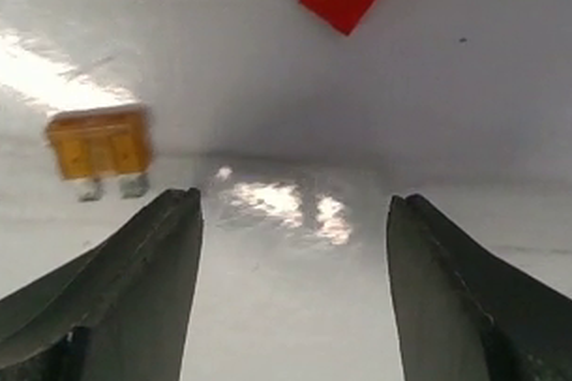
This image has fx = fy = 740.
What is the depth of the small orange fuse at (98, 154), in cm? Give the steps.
Actual span ≈ 1.9 cm
Edges: (57, 158), (151, 149)
Apparent span = √((151 - 57)² + (158 - 149)²) = 94 px
Distance = focal length × actual span / apparent span = 740 × 1.9 / 94 = 15.0 cm
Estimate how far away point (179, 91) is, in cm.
14.8
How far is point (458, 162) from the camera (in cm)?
15.6
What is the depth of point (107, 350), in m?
0.081
